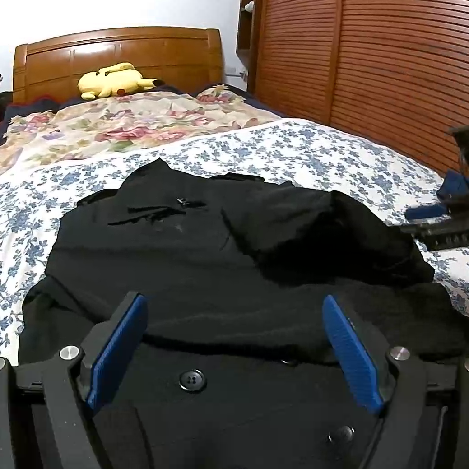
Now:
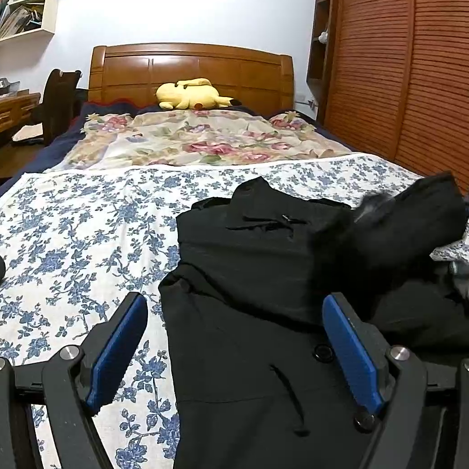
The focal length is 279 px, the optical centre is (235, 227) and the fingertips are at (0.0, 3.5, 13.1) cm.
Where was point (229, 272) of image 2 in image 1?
[91, 281]
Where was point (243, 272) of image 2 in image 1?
[105, 279]
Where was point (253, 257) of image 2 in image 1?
[123, 257]
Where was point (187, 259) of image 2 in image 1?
[49, 270]
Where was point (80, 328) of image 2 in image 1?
out of view
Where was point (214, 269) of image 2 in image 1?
[73, 279]
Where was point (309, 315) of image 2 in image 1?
[180, 328]
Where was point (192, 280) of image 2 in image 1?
[52, 293]
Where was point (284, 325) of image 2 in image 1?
[147, 342]
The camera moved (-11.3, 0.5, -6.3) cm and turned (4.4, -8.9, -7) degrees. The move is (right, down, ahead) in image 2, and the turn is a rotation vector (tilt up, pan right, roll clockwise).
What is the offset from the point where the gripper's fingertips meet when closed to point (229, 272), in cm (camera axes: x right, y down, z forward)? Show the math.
Match in image 1: (91, 281)
Lens distortion: too large to triangulate
Depth: about 34.8 cm
Right of the camera: about -0.7 cm
Down from the camera: about 5.8 cm
Offset = (right, down, depth) - fingertips = (-0.7, 5.8, 34.8) - (0.0, 3.5, 13.1) = (-0.7, 2.3, 21.7) cm
Between the fingers? no
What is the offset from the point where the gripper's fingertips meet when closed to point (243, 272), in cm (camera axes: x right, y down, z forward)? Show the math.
Match in image 1: (105, 279)
Lens distortion: too large to triangulate
Depth: about 35.3 cm
Right of the camera = (x - centre x) * depth / focal length = (243 - 235) * 35.3 / 279 = 1.0 cm
Down from the camera = (y - centre y) * depth / focal length = (272 - 227) * 35.3 / 279 = 5.7 cm
Offset = (right, down, depth) - fingertips = (1.0, 5.7, 35.3) - (0.0, 3.5, 13.1) = (1.0, 2.2, 22.2) cm
Between the fingers? no
